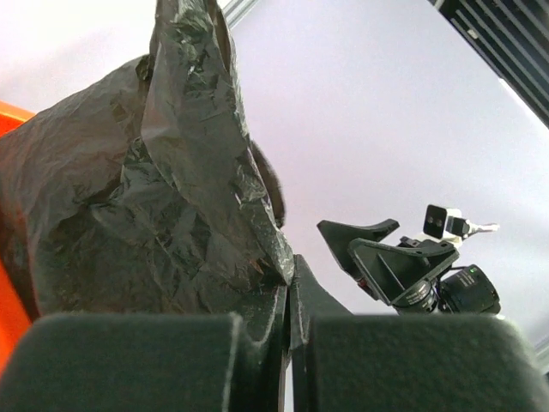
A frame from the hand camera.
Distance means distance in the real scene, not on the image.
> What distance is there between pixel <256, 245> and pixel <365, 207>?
About 731 mm.
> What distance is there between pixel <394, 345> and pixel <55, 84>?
About 800 mm.
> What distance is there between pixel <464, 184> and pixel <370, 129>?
About 232 mm.
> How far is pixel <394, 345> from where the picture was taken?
Approximately 32 mm.
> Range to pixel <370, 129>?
The depth is 794 mm.
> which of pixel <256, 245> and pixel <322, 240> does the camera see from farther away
My answer is pixel <322, 240>.
